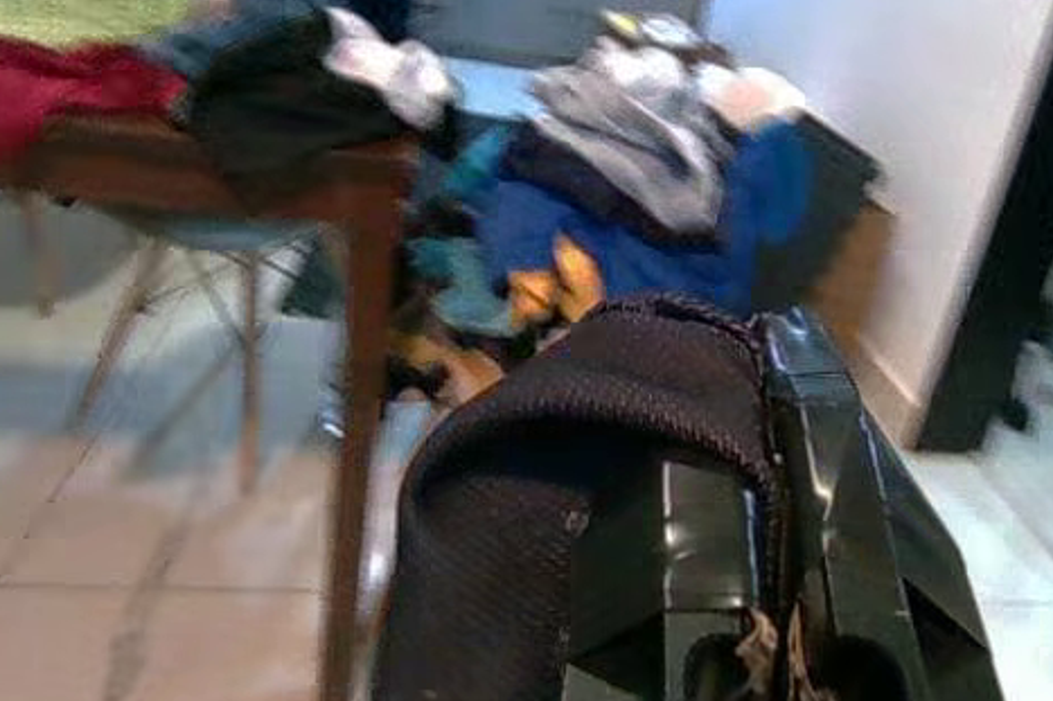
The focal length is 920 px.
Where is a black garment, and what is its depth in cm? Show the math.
Position in the image: (535, 158)
Edge pixels: (508, 145), (712, 247)
Size in the image = √((712 - 508)² + (247 - 145)²) = 228 px
Real size ≈ 22.4 cm
Distance = focal length × real size / size in the image = 920 × 22.4 / 228 = 90.4 cm
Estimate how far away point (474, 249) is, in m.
0.94
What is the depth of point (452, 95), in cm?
87.8
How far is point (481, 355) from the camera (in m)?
0.90
